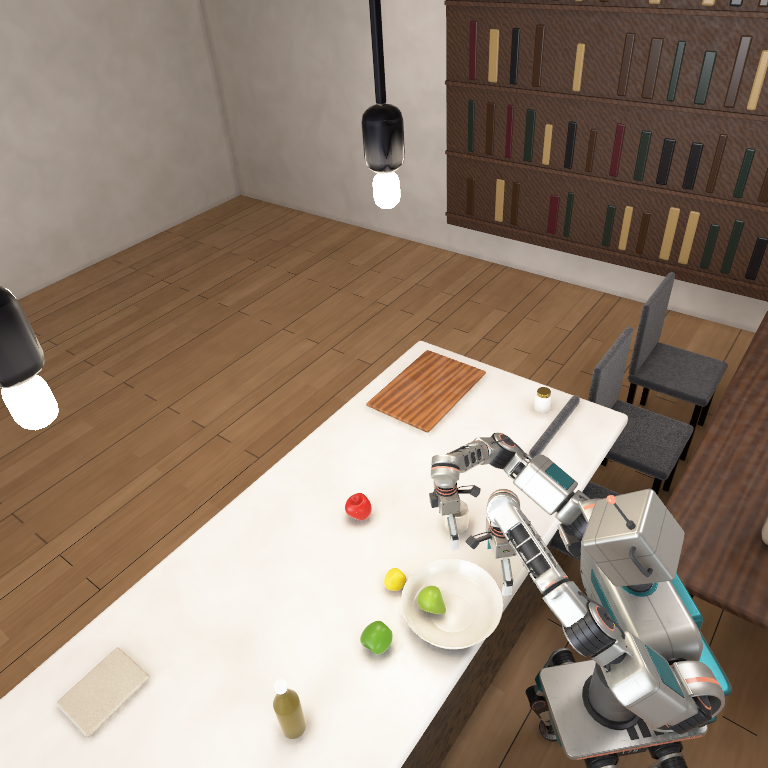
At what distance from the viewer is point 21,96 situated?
17.360ft

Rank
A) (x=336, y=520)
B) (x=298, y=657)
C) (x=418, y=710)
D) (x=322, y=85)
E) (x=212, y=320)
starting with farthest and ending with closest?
(x=322, y=85) → (x=212, y=320) → (x=336, y=520) → (x=298, y=657) → (x=418, y=710)

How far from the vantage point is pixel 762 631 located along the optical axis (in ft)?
9.553

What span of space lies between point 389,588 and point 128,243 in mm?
5550

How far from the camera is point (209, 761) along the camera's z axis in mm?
1761

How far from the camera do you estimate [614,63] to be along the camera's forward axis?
417.5cm

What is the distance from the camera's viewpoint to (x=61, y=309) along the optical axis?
5.638m

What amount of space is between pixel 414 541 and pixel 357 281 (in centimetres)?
371.9

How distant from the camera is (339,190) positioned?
21.304 ft

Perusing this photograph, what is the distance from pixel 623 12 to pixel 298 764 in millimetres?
4375

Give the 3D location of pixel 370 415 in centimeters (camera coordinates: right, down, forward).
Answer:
(-6.0, 14.1, 285.6)

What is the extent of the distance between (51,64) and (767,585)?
20.415 ft

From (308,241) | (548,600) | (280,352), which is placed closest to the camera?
(548,600)

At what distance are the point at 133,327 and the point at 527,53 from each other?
3698 mm

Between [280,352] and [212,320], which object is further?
[212,320]

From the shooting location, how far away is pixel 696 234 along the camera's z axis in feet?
14.554

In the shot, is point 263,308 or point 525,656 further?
point 263,308

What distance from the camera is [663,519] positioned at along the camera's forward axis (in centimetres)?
161.1

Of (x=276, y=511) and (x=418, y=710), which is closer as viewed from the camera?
(x=418, y=710)

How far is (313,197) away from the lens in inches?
266.79

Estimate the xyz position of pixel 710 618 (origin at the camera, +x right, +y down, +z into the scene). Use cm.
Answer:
(152.0, 109.2, 297.7)

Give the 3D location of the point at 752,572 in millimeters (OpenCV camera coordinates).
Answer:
(1316, 673, 2284)

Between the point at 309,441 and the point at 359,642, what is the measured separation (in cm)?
96.2
